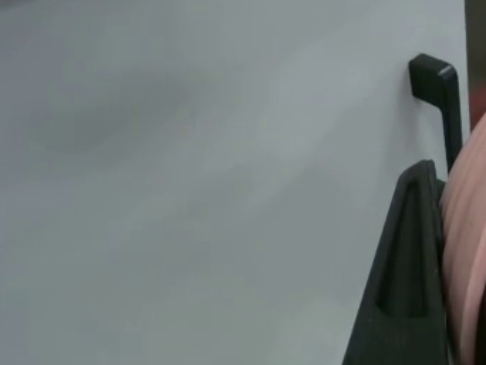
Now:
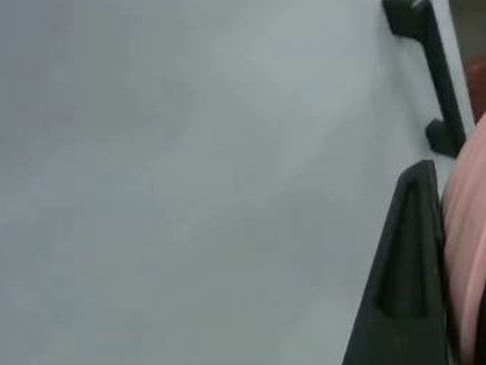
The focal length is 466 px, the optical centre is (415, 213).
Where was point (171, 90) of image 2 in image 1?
[199, 130]
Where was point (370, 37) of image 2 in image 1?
[390, 98]
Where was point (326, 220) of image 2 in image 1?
[321, 268]
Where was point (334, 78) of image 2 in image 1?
[353, 132]
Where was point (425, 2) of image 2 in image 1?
[451, 71]
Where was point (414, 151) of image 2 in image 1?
hidden
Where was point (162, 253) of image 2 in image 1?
[157, 290]
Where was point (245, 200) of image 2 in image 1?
[248, 243]
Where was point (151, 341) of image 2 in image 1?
out of view
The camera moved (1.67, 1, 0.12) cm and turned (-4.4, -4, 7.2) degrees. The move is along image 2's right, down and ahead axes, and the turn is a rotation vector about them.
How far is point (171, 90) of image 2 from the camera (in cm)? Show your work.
Match in image 1: (199, 130)
Lens distortion: small
Without the rotation = (199, 130) rotated by (4.4, 4, -7.2) degrees = (224, 121)
Parallax in x = 224 - 171 = 53 px
Pixels from centre = 224 - 415 = -191 px
Depth = (focal length × move right - pixels from centre × move ahead) / parallax = (466 × 1.67 - (-191) × 0.12) / 53 = (778.22 - (-22.92)) / 53 = 801.14 / 53 = 15.1 cm
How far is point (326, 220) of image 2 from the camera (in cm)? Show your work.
Match in image 1: (321, 268)
Lens distortion: small
Without the rotation = (321, 268) rotated by (4.4, 4, -7.2) degrees = (360, 241)
Parallax in x = 360 - 326 = 34 px
Pixels from centre = 360 - 415 = -55 px
Depth = (focal length × move right - pixels from centre × move ahead) / parallax = (466 × 1.67 - (-55) × 0.12) / 34 = (778.22 - (-6.6)) / 34 = 784.82 / 34 = 23.1 cm
